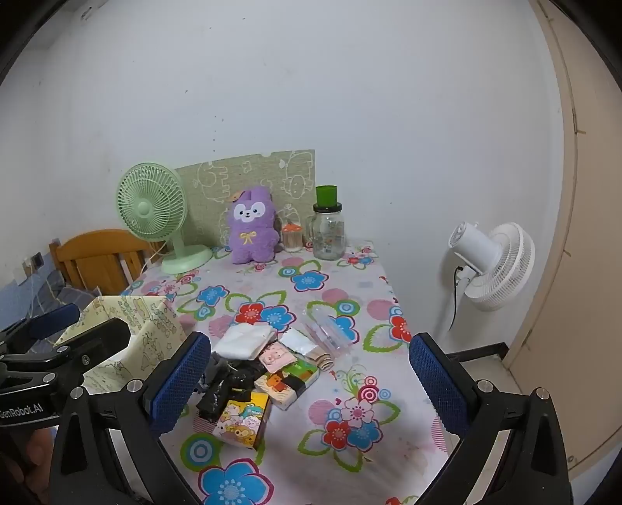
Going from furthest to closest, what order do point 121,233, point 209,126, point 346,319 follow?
point 121,233 > point 209,126 > point 346,319

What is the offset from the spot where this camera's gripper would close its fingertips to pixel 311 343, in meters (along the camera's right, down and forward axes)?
(0.003, 0.079, 0.217)

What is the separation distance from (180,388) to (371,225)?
71.2 cm

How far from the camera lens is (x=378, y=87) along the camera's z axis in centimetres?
52.3

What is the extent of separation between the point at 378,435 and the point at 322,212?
0.480 m

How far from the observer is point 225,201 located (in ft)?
2.306

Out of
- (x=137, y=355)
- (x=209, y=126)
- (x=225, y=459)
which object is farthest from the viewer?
(x=209, y=126)

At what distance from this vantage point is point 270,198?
662 millimetres

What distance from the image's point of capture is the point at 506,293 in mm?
467

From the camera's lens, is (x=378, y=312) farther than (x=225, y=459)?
Yes

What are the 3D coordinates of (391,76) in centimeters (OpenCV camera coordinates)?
(23.9, -54.7, 50.0)

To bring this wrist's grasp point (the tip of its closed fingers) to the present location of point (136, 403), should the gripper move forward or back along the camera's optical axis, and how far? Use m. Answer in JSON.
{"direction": "back", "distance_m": 0.075}

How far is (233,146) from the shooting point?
24.50 inches

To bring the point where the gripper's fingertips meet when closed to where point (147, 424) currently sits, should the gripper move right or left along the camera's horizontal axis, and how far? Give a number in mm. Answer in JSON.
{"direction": "left", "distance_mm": 50}

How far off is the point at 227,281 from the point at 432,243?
0.653 m

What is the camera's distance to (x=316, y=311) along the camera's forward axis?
1.301ft

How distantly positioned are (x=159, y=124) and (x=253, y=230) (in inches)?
20.13

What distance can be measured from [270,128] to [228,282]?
444mm

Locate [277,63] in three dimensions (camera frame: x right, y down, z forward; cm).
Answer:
(-8.9, -58.0, 49.8)

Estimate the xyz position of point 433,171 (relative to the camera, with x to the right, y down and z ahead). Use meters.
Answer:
(0.384, -0.291, 0.628)

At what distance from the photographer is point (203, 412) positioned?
23.1 cm

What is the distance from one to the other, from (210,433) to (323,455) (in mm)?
138

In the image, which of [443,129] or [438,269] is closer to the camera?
[443,129]

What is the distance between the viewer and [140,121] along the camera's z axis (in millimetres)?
559

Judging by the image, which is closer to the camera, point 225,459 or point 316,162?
point 225,459

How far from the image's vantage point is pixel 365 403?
26.0 cm

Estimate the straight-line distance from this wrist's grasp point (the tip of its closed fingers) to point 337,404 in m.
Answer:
0.195
